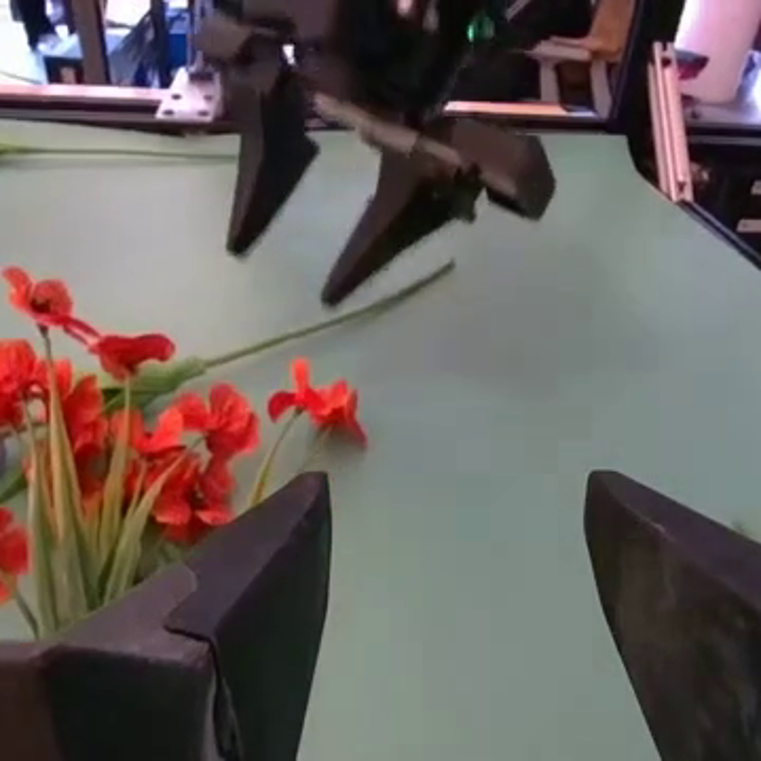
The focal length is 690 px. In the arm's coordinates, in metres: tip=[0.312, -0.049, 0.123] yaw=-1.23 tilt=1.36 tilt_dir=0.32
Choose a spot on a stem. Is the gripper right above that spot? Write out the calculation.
Stem: pixel (265, 472)
Where the gripper would land: below the image
Error right in the image ~ -0.052 m
Error up in the image ~ 0.122 m
Image right, in the arm's axes = (cos(yaw), sin(yaw)) = (cos(-1.23), sin(-1.23)) = (0.334, -0.942)
Image up, in the arm's axes = (-sin(yaw), cos(yaw)) = (0.942, 0.334)
Move = error right * image right + error up * image up = -0.052 * (0.334, -0.942) + 0.122 * (0.942, 0.334) = (0.098, 0.090) m
Target = tip + move = (0.312, -0.049) + (0.098, 0.090) = (0.410, 0.041) m
Distance to move = sqrt(0.098**2 + 0.090**2) = 0.133 m
Lined up (within 0.02 m)? 0.133 >= 0.02, so no
